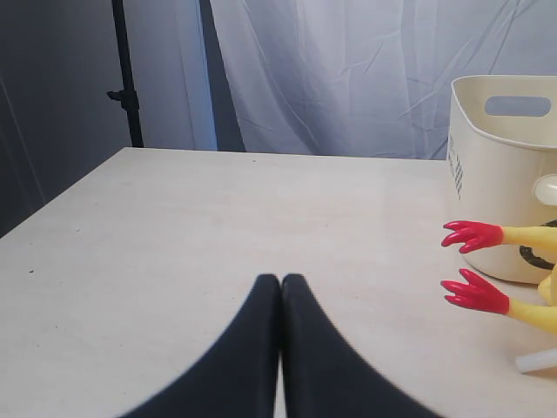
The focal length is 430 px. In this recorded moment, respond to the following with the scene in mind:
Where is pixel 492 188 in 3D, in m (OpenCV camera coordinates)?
(0.185, -0.001, 0.373)

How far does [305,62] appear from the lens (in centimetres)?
84.3

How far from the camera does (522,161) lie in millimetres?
343

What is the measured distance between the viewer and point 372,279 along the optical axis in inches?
16.72

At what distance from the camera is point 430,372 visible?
32.9 cm

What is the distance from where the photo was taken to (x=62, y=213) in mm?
560

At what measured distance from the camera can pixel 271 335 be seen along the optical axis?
0.277 feet

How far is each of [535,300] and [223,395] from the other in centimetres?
41.1

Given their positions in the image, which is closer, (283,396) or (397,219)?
(283,396)

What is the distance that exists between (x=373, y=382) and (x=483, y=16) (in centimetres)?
76.0

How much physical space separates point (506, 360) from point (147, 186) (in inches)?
19.05

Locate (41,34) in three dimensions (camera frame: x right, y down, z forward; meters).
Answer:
(-0.632, -0.415, 1.159)

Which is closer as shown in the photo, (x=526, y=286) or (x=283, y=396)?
(x=283, y=396)

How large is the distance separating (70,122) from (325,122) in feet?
2.651

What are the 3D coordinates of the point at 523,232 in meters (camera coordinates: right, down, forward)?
(0.175, 0.030, 0.308)

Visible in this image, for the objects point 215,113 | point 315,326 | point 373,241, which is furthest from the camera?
point 215,113

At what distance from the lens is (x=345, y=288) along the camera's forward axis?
0.413 metres

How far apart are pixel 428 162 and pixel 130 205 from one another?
0.443m

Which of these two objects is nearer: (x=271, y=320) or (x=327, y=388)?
(x=327, y=388)

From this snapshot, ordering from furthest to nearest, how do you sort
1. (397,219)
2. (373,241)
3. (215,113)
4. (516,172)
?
(215,113) → (397,219) → (373,241) → (516,172)

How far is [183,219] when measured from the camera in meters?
0.539

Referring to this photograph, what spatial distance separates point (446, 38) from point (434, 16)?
4.1 cm

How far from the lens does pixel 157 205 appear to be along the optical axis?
1.873 feet
